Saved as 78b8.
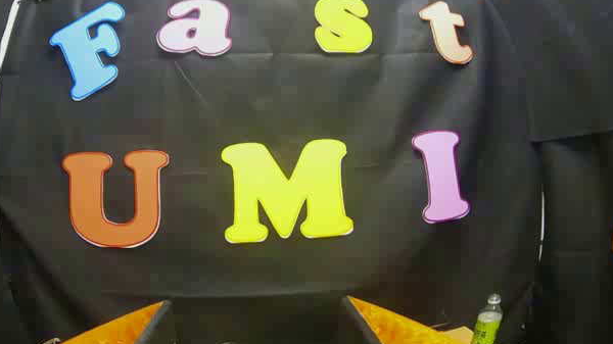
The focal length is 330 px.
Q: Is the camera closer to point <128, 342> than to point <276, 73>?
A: yep
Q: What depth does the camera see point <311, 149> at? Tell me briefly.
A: About 83.7 centimetres.
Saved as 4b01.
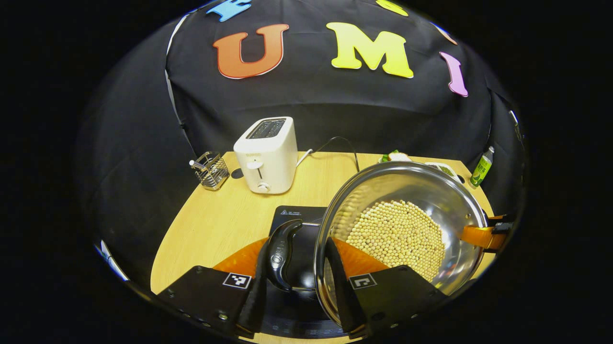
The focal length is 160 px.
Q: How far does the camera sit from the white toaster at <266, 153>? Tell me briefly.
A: Estimated at 29.6 centimetres.
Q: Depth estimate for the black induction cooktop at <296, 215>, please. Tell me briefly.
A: It's roughly 28.1 centimetres from the lens.
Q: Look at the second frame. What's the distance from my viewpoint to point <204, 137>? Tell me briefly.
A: Approximately 56.6 centimetres.
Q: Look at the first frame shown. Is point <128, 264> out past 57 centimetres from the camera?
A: yep
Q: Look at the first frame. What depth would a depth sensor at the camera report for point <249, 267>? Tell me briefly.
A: Approximately 77.7 centimetres.
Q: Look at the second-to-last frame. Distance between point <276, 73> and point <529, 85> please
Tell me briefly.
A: approx 82.7 centimetres
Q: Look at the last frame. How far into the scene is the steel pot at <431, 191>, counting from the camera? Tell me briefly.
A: It's roughly 19.4 centimetres from the lens.
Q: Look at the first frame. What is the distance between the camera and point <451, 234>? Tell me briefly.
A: 86.3 centimetres, roughly.
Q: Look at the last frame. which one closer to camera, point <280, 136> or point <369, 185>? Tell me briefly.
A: Going with point <369, 185>.
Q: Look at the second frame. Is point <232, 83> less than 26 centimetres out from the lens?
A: nope
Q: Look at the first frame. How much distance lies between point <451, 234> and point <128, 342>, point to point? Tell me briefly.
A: About 91.8 centimetres, straight-line.
